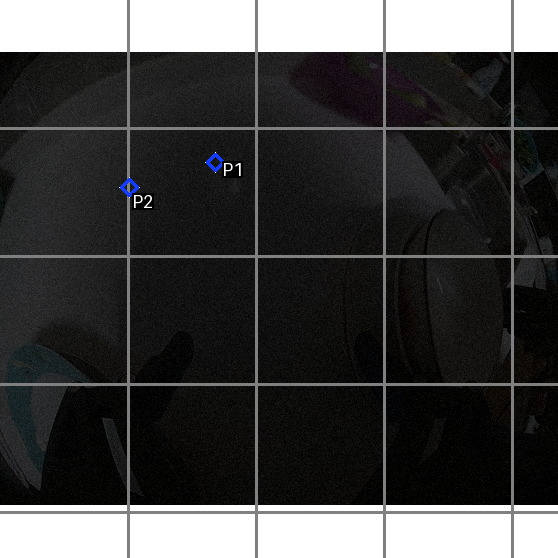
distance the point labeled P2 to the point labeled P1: 0.098 m
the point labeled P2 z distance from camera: 0.177 m
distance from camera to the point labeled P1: 0.202 m
